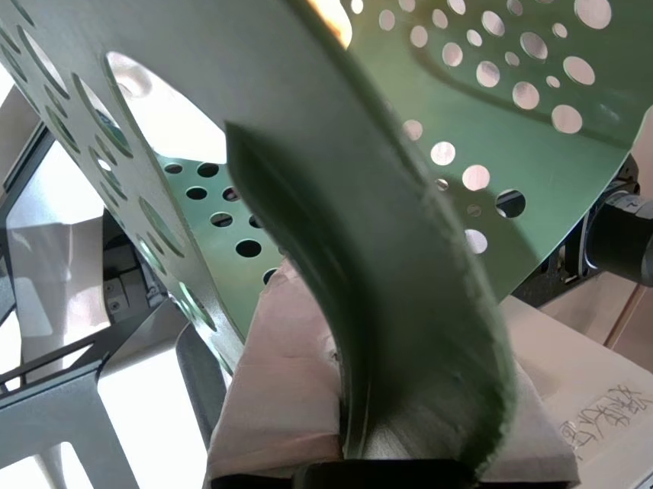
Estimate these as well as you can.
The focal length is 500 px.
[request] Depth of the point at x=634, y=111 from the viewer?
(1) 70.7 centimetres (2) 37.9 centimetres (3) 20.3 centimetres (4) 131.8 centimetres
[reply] 3
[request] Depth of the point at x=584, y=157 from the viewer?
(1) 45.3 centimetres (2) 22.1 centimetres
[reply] 2
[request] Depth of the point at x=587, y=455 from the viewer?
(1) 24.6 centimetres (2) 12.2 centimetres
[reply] 1
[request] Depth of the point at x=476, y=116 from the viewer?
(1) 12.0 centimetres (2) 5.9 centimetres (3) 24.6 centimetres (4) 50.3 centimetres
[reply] 3
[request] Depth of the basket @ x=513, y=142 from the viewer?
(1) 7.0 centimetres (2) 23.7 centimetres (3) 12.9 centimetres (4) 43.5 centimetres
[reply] 2
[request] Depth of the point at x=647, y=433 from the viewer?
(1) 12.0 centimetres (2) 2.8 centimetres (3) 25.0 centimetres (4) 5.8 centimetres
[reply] 3
